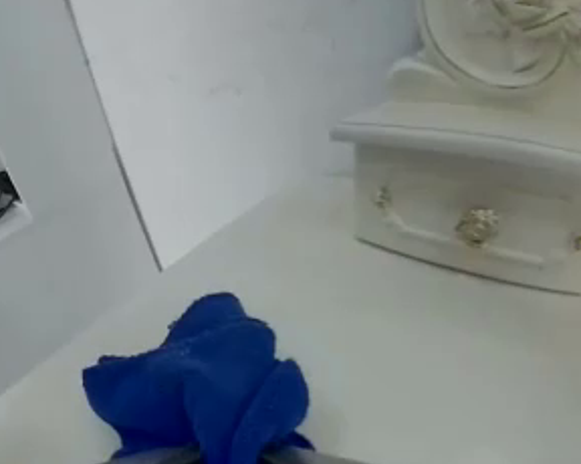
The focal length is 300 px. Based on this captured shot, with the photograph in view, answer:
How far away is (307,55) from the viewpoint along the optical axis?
35.3cm

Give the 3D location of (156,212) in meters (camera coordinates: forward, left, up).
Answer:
(0.687, 0.317, 0.054)

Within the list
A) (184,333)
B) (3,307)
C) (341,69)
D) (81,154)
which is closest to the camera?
(184,333)

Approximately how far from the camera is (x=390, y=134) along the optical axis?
179mm

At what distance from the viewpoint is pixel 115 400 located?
0.097 meters

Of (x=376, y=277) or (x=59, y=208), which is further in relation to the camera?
(x=59, y=208)

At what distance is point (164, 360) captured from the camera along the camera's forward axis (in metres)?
0.105

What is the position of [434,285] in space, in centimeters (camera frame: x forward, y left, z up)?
(19.2, -9.5, -3.2)

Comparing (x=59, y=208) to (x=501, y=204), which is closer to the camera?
(x=501, y=204)

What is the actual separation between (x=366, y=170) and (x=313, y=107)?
203 mm

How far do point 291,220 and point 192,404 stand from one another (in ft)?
0.712

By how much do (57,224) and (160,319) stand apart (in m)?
0.552

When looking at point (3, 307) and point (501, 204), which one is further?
point (3, 307)

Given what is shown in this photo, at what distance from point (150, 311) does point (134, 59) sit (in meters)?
0.512

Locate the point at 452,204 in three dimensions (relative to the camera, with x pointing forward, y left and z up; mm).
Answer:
(179, -97, 18)

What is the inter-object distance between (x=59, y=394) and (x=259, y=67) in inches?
16.52

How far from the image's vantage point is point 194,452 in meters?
0.079

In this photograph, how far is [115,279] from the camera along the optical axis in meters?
0.687

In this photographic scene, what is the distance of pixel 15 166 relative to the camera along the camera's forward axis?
456 mm

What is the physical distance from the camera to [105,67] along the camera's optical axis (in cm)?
53.9

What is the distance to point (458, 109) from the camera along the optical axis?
0.233 m

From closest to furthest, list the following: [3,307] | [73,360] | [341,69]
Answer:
[73,360]
[341,69]
[3,307]

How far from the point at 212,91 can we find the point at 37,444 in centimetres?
47.5
